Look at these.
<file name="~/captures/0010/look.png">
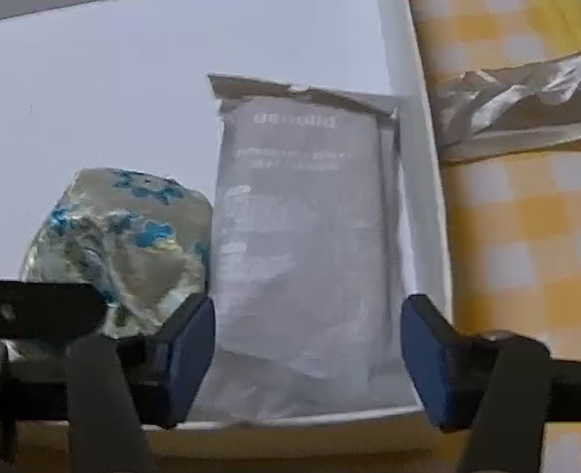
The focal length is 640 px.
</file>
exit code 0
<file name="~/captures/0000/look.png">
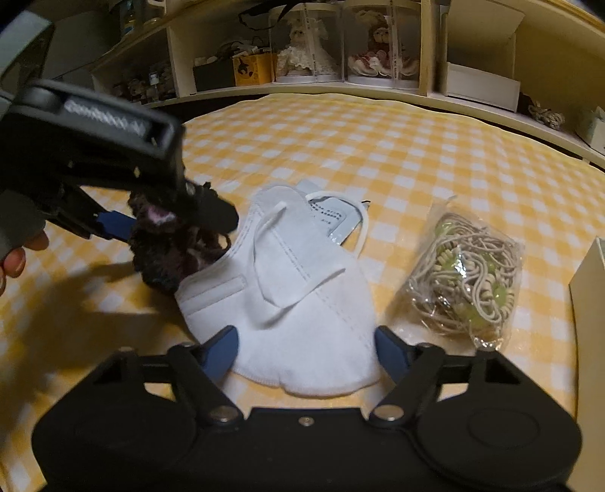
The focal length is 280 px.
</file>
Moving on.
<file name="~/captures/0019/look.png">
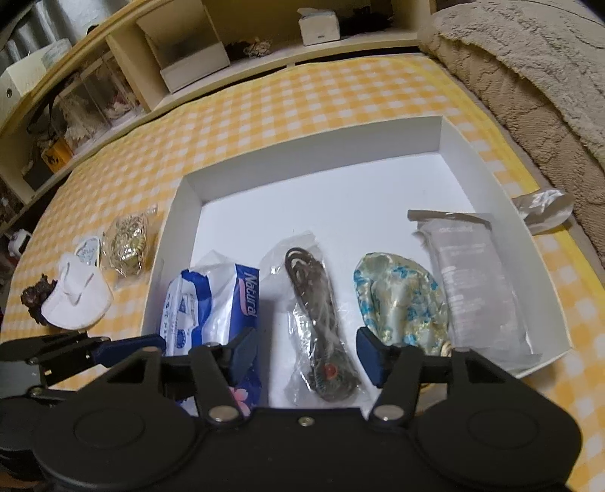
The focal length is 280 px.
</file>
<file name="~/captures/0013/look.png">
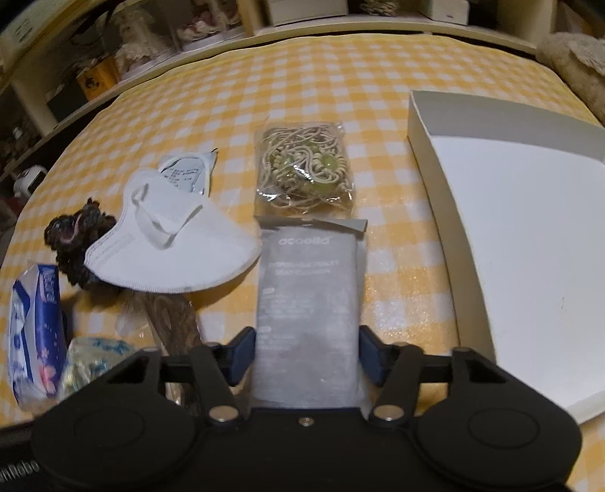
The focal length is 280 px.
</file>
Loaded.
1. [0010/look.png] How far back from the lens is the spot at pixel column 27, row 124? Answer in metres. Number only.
0.30
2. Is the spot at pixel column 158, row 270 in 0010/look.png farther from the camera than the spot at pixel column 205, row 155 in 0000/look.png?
no
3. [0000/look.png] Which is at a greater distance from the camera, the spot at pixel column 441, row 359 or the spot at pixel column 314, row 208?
spot at pixel column 314, row 208
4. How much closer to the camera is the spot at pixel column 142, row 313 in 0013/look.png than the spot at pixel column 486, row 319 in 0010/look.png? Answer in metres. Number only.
0.03
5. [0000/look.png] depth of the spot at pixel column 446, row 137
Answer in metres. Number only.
0.33
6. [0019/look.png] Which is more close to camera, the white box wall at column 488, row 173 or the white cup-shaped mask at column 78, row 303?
white box wall
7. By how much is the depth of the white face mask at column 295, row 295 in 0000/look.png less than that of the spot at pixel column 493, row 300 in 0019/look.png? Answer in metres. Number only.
0.04
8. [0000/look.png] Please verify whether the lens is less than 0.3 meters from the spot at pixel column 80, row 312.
yes
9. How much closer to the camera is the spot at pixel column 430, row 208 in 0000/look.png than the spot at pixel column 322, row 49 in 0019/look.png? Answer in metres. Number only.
0.25
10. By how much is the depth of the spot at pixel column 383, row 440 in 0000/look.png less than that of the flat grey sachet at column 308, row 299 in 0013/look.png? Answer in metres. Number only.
0.09
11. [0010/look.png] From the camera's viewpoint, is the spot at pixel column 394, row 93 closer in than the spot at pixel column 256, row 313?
no
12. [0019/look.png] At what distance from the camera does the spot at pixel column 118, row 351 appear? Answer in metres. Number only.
0.16
